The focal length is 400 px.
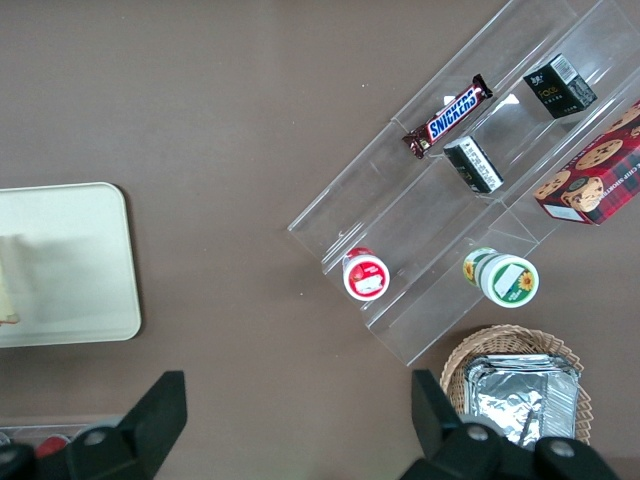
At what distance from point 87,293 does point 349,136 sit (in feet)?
1.588

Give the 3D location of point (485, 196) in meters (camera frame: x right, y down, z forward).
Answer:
(0.204, -0.052, 0.508)

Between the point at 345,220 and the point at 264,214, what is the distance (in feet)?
0.417

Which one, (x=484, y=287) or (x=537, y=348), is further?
(x=537, y=348)

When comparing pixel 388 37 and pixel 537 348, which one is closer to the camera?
pixel 388 37

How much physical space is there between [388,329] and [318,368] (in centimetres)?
13.5

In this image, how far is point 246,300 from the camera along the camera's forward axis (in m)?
0.644

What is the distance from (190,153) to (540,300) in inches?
23.72

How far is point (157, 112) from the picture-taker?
0.599m

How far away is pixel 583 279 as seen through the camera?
64.1 centimetres

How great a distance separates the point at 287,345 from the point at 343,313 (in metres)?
0.107

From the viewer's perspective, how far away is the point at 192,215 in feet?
2.046

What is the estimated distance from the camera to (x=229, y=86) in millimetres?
593

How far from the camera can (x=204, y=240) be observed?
0.630 meters

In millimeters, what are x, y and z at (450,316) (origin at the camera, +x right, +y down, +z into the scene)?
(178, 114, 570)

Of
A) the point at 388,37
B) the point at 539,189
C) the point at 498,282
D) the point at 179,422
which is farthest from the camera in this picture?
the point at 388,37

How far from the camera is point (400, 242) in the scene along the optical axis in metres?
0.626

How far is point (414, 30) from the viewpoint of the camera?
1.905ft

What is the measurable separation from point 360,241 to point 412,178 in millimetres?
126

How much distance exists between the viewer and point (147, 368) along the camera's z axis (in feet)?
2.168

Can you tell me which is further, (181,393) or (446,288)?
(446,288)

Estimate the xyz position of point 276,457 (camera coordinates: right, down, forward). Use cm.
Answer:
(-8.5, 37.6, 67.9)

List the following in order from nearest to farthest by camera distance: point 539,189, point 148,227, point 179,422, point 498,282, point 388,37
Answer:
point 179,422 → point 498,282 → point 539,189 → point 388,37 → point 148,227
